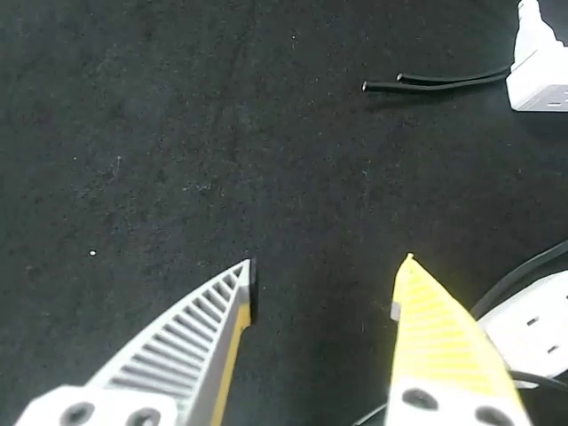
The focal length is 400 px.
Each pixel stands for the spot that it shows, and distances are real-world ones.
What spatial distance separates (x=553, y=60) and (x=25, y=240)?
0.864 ft

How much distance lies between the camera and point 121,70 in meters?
0.218

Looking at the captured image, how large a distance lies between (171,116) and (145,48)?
4.7cm

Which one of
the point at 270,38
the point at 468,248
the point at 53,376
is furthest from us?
the point at 270,38

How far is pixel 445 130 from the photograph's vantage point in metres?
0.212

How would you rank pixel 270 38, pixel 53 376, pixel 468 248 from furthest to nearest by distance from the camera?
pixel 270 38
pixel 468 248
pixel 53 376

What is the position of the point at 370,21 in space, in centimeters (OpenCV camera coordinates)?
(5.6, -10.9, 23.7)

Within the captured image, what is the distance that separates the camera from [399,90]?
0.218 m

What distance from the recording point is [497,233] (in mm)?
193

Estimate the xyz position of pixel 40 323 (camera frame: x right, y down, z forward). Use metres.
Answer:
(-0.100, 0.049, 0.173)

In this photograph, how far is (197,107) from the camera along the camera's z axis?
0.212 meters

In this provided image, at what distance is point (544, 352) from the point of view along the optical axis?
0.161 m

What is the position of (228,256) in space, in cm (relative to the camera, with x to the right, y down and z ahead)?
(-2.1, 2.2, 18.4)

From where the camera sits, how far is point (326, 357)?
6.74 inches

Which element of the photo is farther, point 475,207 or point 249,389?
point 475,207

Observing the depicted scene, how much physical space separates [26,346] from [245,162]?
0.125 meters

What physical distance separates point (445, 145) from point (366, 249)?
0.072 m

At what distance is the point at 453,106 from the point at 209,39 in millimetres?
139

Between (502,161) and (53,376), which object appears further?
(502,161)

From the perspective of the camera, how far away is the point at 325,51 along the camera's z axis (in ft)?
0.748

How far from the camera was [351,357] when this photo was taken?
0.563 ft

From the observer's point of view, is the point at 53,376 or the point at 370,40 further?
the point at 370,40

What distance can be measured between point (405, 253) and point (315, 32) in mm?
135
